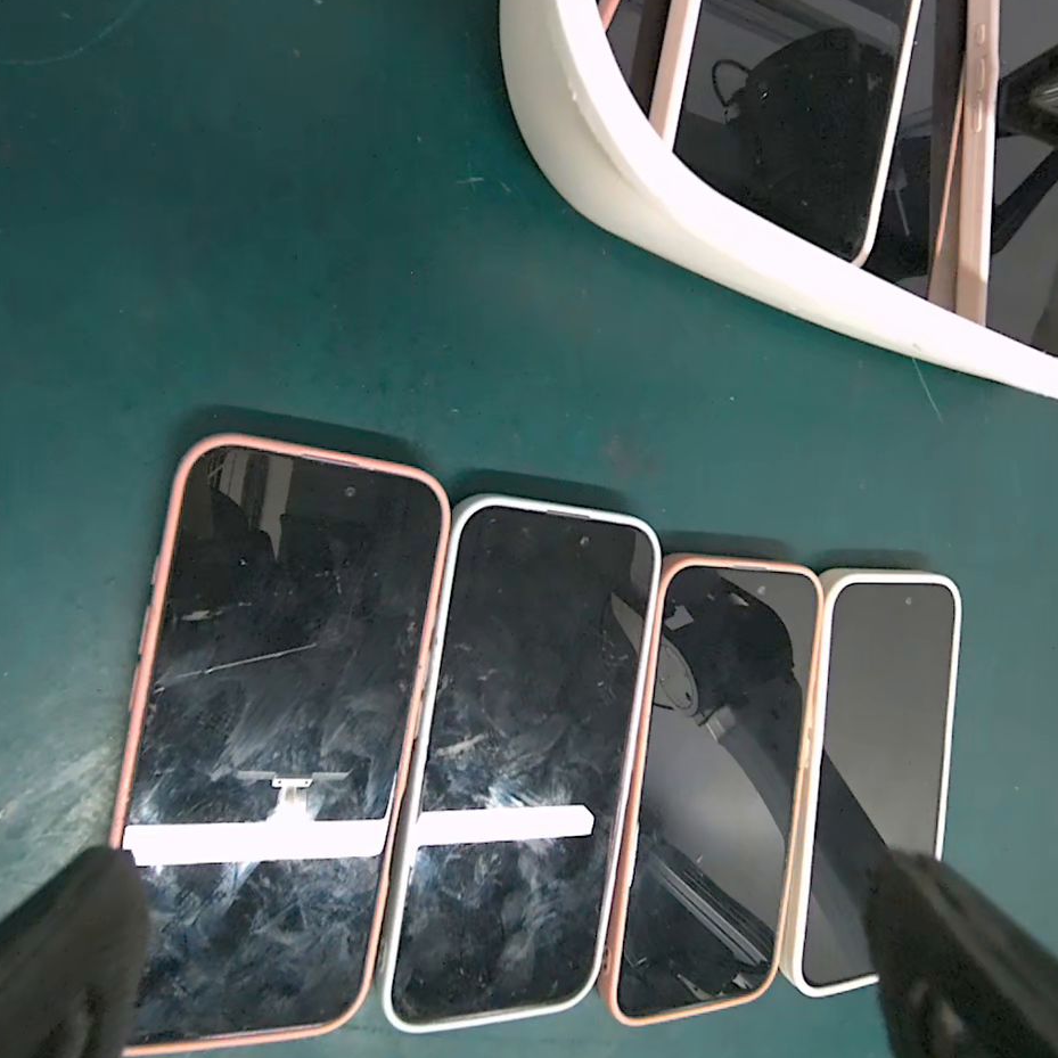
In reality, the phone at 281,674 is 73 mm wide.
